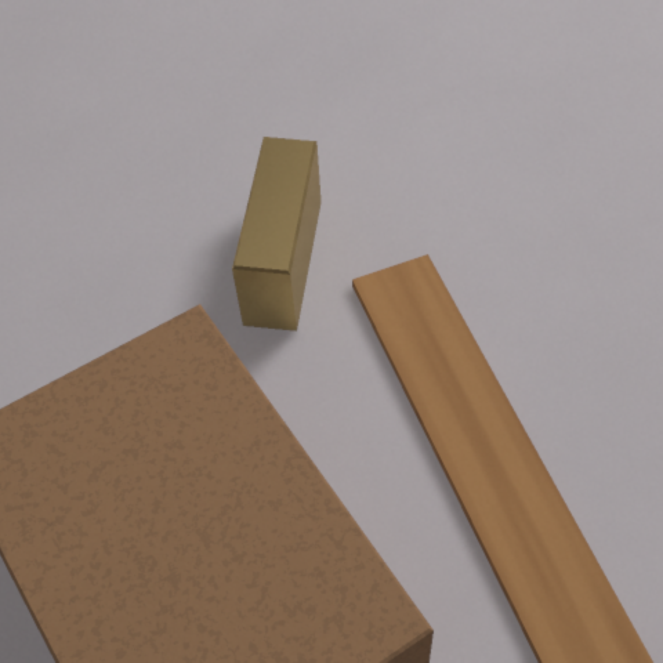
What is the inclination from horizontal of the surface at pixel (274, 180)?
0°.
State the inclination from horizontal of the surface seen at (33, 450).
0°.
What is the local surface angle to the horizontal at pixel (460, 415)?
0°.
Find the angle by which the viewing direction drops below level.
57°.
